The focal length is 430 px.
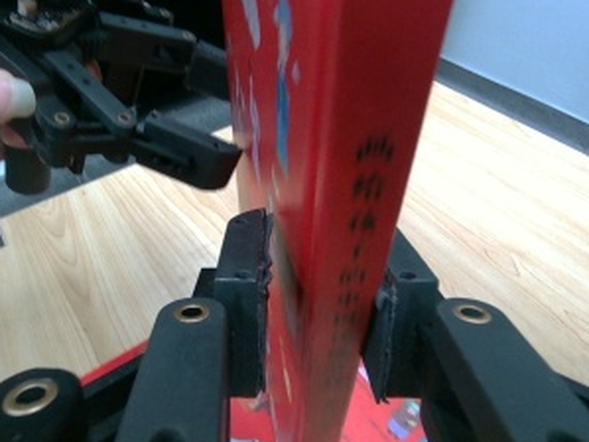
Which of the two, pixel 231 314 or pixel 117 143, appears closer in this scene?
pixel 231 314

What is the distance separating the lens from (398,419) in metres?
0.245

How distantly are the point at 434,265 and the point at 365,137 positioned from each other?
1.034ft

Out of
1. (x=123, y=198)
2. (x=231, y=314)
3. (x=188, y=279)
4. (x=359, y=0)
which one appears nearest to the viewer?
(x=359, y=0)

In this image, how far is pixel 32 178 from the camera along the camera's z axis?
0.751 feet

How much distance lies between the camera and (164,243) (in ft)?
1.192

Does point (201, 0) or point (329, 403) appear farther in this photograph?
point (201, 0)

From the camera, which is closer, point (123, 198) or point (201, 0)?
point (123, 198)

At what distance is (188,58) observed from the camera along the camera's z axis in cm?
22.2

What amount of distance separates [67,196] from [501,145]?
1.461ft

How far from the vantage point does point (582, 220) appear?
382mm

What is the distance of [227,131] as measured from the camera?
18.96 inches

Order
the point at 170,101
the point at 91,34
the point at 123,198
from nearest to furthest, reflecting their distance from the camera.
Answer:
the point at 91,34
the point at 123,198
the point at 170,101

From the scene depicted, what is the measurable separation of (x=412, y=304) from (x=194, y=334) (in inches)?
1.52

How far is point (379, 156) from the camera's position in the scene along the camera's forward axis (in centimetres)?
5.5

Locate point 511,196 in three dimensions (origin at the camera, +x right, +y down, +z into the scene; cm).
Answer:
(19.8, -2.3, 40.3)

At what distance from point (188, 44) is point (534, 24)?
5.006 ft

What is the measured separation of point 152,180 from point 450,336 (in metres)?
0.398

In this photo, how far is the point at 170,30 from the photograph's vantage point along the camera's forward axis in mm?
217

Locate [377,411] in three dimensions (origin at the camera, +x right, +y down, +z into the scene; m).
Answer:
(0.047, 0.108, 0.247)

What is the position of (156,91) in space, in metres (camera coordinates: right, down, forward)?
(-0.515, -0.482, 1.562)

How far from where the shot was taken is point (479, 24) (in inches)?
60.58

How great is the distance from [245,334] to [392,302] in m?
0.027
